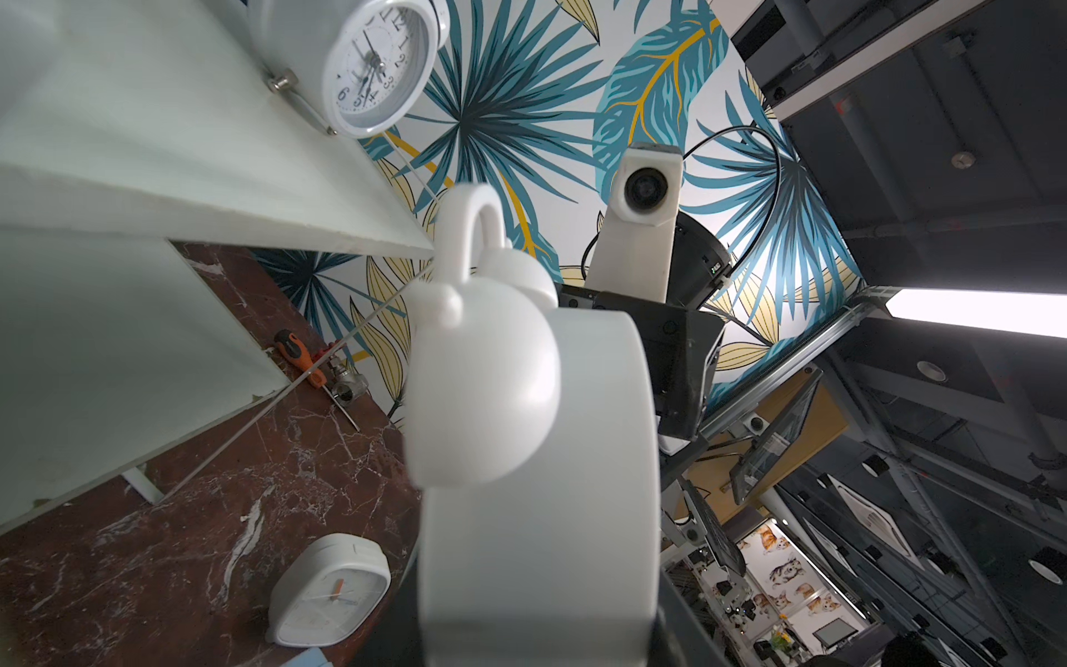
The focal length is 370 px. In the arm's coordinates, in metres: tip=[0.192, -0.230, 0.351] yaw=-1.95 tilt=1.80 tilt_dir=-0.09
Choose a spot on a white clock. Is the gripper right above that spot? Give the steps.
White clock: at (346, 51)
Where the gripper would land: below the image
Gap right in the image ≈ -0.185 m
Gap up in the image ≈ 0.100 m
Image right, in the arm's axes = (cos(yaw), sin(yaw)) = (cos(-1.95), sin(-1.95)) = (-0.370, -0.929)
Image up, in the arm's axes = (-sin(yaw), cos(yaw)) = (0.929, -0.370)
Move = gap right * image right + gap up * image up = -0.185 * (-0.370, -0.929) + 0.100 * (0.929, -0.370) = (0.161, 0.135) m
New position = tip + move = (0.192, -0.230) + (0.161, 0.135) = (0.353, -0.095) m
Distance to move = sqrt(0.161^2 + 0.135^2) = 0.210 m
Lined up (within 0.02 m)? 0.210 >= 0.02, so no
